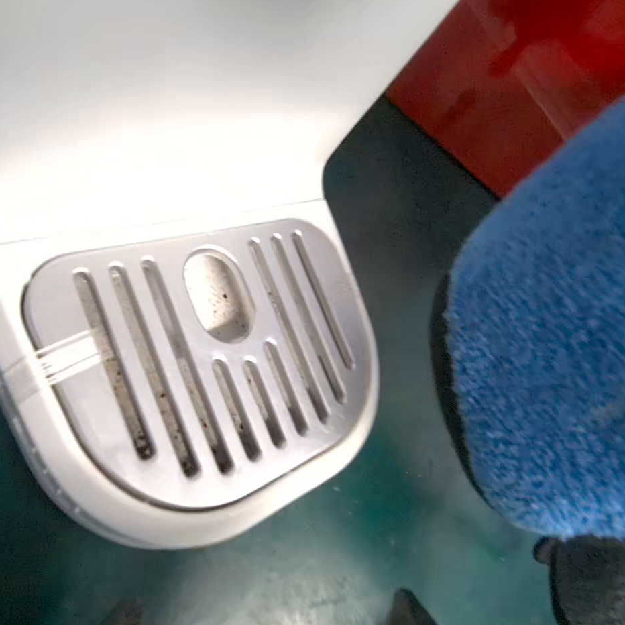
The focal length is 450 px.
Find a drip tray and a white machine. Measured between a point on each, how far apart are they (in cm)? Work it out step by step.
Drip tray: at (202, 343), depth: about 12.0 cm
White machine: at (140, 67), depth: about 8.8 cm
Offset across the image: about 5.3 cm
Depth offset = 12.0 - 8.8 = 3.2 cm
Straight-line distance = sqrt(offset across the image^2 + depth offset^2) = sqrt(5.3^2 + 3.2^2) = 6.2 cm
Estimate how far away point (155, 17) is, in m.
0.082
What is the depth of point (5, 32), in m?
0.073
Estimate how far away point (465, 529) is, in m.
0.174
